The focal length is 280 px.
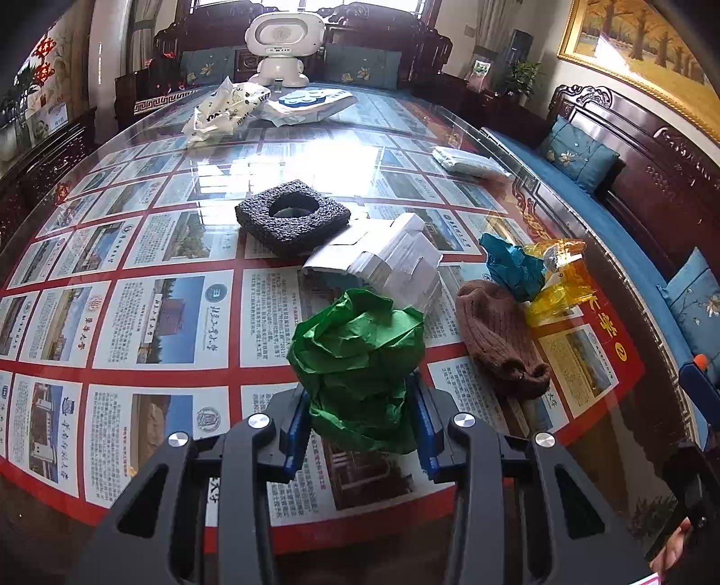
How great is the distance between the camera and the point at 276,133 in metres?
0.35

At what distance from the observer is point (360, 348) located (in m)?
0.09

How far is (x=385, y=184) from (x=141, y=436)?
31.1 centimetres

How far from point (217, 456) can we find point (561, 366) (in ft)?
0.75

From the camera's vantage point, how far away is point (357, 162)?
0.32 meters

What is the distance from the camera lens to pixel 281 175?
0.27 m

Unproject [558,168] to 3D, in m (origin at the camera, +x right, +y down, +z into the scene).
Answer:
(1.104, -0.738, 1.131)

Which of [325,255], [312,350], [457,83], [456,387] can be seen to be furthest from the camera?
[457,83]

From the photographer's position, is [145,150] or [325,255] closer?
[325,255]

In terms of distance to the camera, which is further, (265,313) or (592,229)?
(592,229)

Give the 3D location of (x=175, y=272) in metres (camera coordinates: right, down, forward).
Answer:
(-0.130, -0.019, 0.162)

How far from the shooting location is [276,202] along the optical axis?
206mm

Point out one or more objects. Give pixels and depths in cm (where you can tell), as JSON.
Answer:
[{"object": "crumpled green paper", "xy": [360, 355], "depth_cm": 9.1}, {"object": "white crumpled bag", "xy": [221, 112], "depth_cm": 29.6}, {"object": "black foam block", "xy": [293, 216]}, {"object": "brown knit hat", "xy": [495, 333], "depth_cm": 16.3}, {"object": "flat white pack", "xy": [468, 162], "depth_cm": 35.9}, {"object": "white-blue packet", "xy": [311, 101], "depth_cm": 38.5}]

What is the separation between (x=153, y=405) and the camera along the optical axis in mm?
107

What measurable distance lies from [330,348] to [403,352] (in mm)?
25

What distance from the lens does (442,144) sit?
46.5 centimetres

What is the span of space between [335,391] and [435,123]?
0.73m

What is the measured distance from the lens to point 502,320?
6.83 inches
